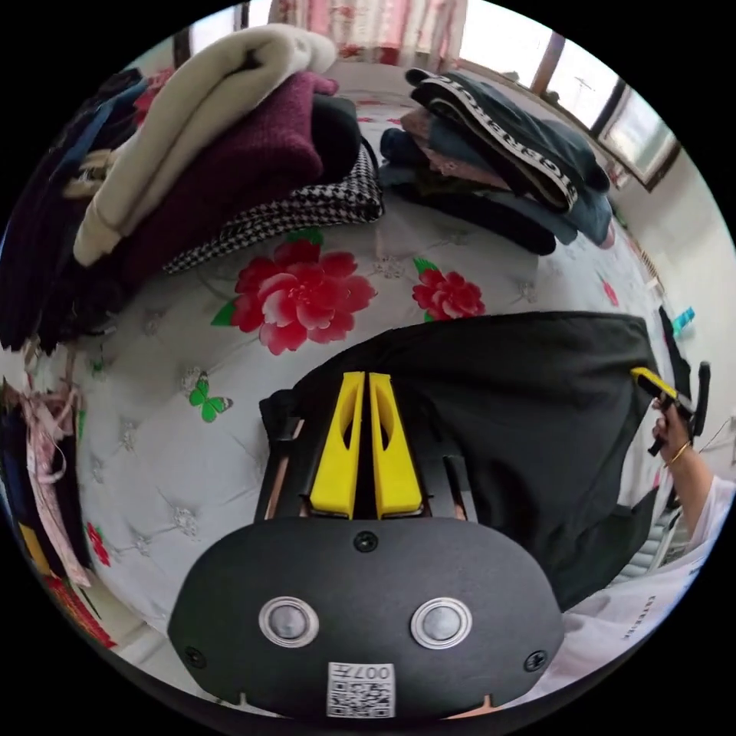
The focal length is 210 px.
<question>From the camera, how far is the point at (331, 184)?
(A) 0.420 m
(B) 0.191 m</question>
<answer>B</answer>
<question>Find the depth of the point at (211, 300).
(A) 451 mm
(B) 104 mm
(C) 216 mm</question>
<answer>C</answer>
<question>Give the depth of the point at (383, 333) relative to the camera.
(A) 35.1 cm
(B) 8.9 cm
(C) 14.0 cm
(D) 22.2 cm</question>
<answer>D</answer>
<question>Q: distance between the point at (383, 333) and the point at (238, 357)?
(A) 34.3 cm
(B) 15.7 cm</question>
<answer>B</answer>
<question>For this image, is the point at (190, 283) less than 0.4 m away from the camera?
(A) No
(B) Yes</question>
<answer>B</answer>
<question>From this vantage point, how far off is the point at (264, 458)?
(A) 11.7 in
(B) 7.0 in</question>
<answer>B</answer>
